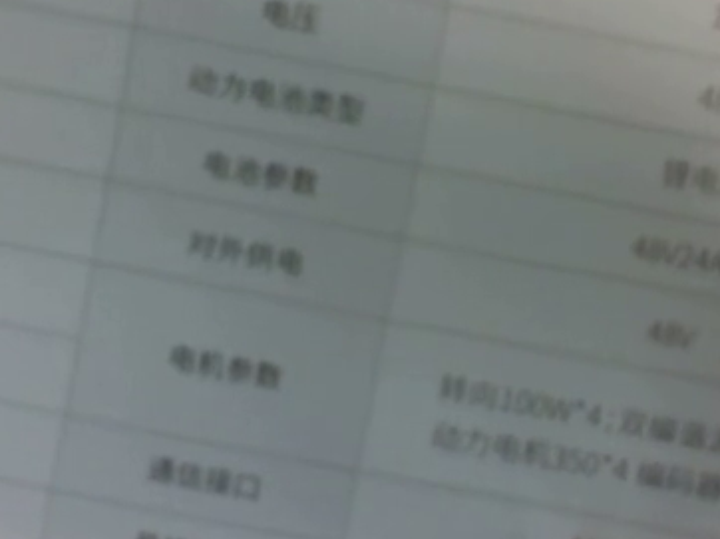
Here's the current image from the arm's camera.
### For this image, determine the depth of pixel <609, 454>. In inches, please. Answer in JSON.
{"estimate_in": 5.0}

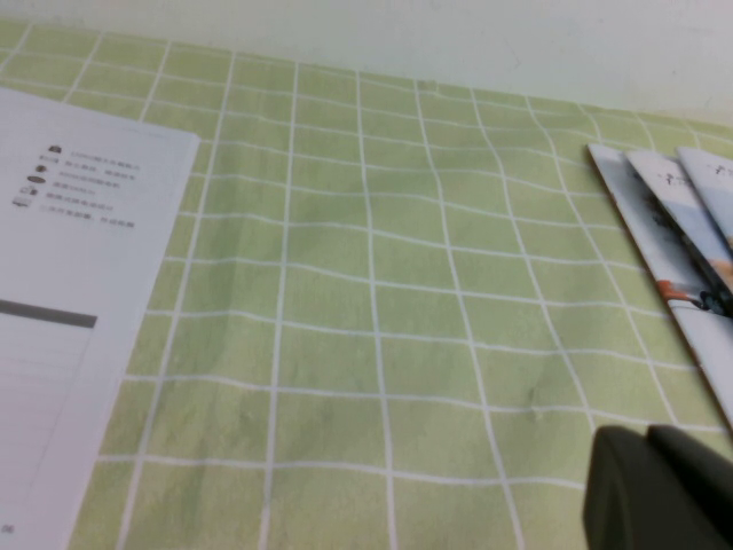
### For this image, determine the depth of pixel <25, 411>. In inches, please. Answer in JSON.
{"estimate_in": 10.6}

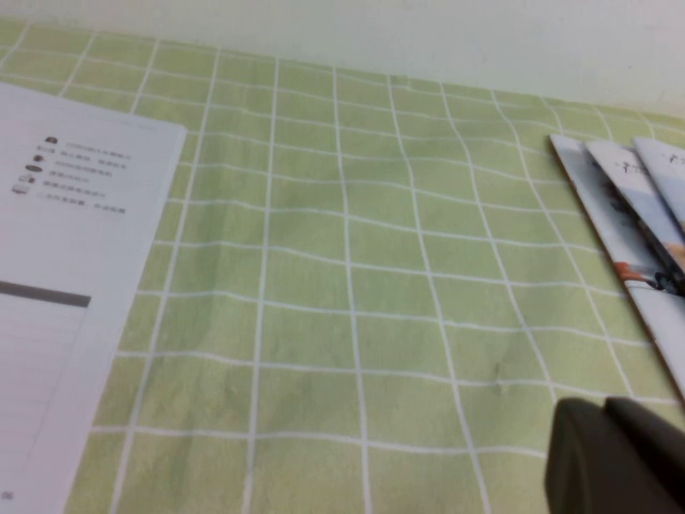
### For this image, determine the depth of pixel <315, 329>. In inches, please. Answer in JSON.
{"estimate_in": 13.0}

